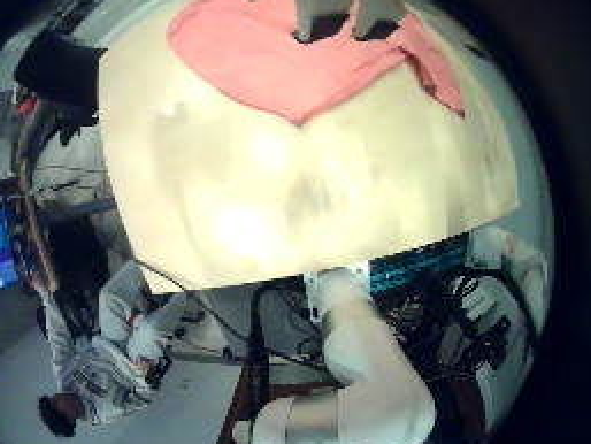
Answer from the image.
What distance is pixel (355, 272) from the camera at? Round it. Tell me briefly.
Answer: I'd estimate 0.34 metres.
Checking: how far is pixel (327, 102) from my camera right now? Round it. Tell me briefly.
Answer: The camera is 0.25 metres from pixel (327, 102).
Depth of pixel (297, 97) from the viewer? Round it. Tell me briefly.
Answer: Pixel (297, 97) sits about 0.24 metres away.
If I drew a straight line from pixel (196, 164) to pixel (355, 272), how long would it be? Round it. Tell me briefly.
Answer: 0.37 metres or so.
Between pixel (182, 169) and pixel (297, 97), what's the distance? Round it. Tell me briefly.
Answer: Roughly 0.23 metres.
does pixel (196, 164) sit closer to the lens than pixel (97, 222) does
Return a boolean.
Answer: true
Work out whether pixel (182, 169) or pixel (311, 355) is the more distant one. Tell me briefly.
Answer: Looks like pixel (311, 355).
